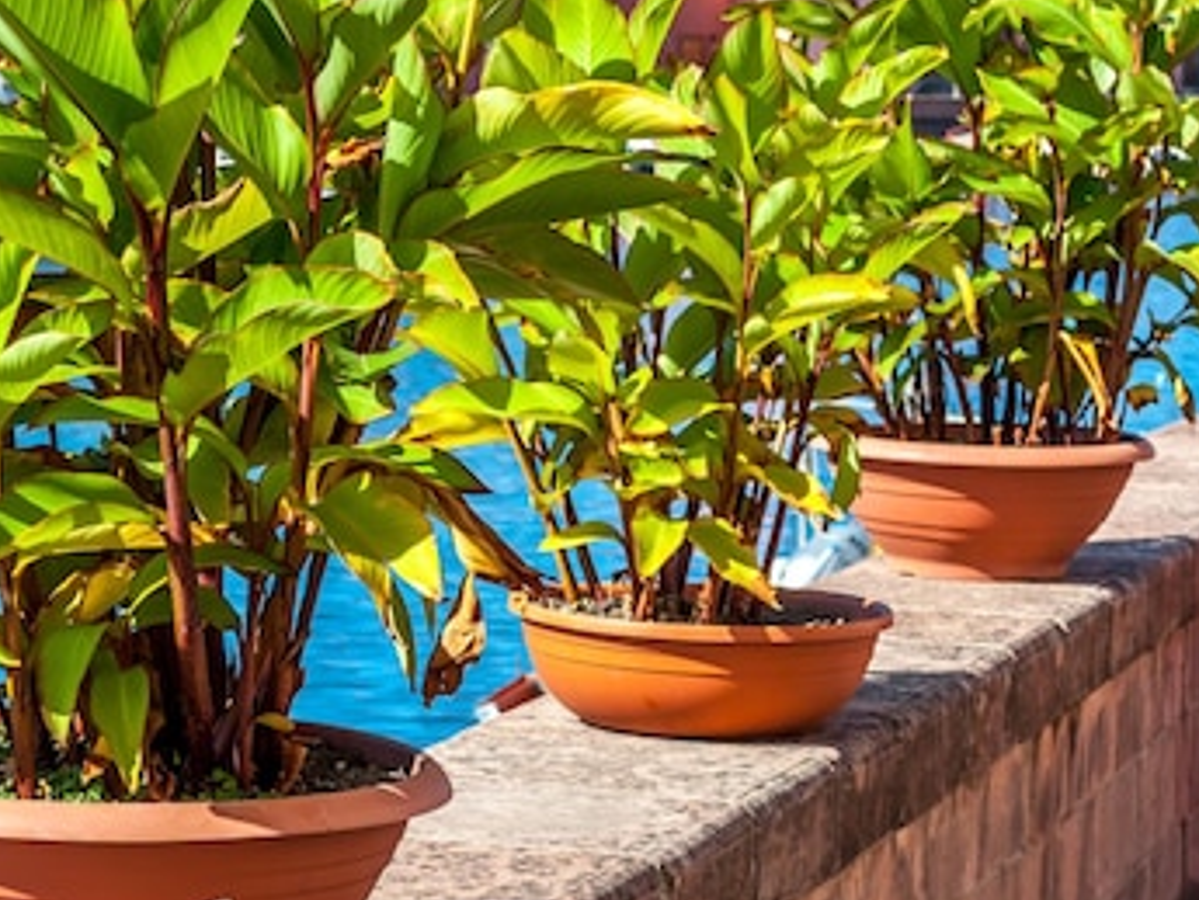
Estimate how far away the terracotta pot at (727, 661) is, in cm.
339.6
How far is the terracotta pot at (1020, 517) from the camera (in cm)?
444.5
